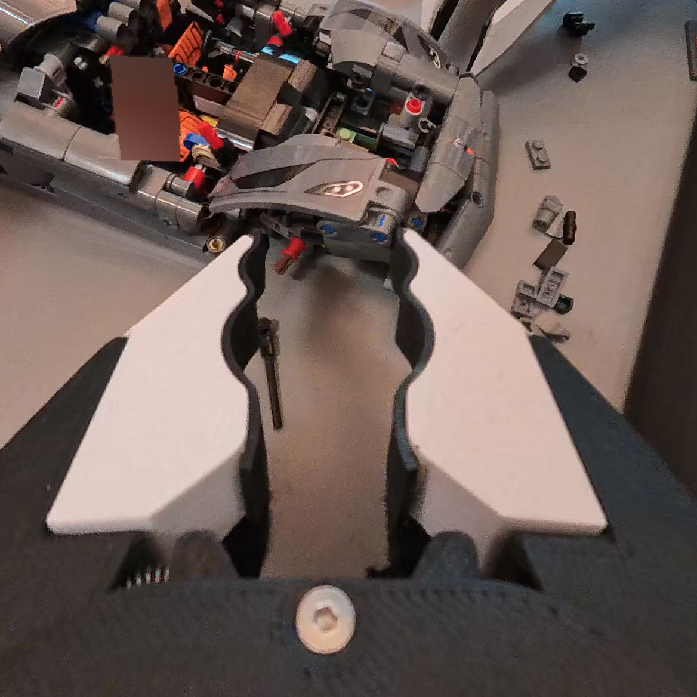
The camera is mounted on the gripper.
Question: How far off is the point at <444, 333> from the point at <118, 207> in mm?
Answer: 145mm

Question: What's the distance from my viewpoint to the point at <444, 333> in mm?
Answer: 94mm

Question: How far into the scene is the point at <337, 249>, counting from the camera in mm?
Answer: 168mm

Question: depth of the point at <118, 207> relative to the point at <425, 447>, how much more
In mm, please.
Answer: 102mm

Question: Ranking the point at <61, 219> and the point at <503, 395> by distance from the camera, which comes out farther?
Answer: The point at <61, 219>

Question: What's the 3D distance the point at <503, 395> to the point at <107, 537> in mm?
Answer: 62mm

Question: What's the distance from my viewpoint to the point at <107, 537> in mm?
Answer: 63mm

